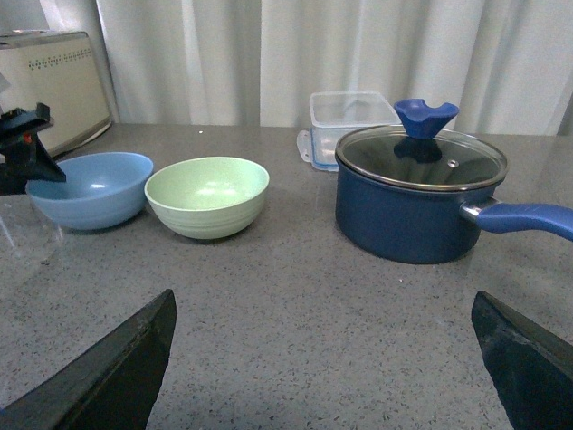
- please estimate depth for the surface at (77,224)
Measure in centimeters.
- ~37.8cm
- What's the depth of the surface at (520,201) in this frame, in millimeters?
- ~476mm
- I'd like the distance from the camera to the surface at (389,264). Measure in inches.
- ~14.1in
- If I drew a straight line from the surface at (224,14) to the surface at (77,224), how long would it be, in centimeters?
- ~48.0cm
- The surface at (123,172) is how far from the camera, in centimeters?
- ~47.1cm
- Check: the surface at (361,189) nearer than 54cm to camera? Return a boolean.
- True
